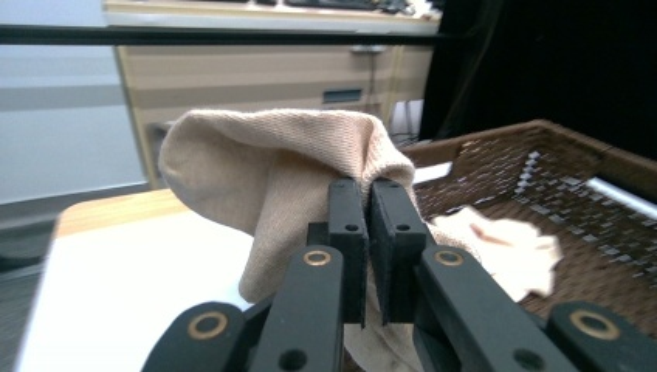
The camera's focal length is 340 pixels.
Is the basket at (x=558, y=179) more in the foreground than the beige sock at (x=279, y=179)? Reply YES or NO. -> NO
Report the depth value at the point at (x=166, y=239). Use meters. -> 0.374 meters
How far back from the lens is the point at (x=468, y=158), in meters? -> 0.407 meters
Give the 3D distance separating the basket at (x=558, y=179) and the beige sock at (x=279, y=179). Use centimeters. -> 43.1 centimeters
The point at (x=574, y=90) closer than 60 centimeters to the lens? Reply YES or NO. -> NO
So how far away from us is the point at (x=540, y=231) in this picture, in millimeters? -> 427 millimeters
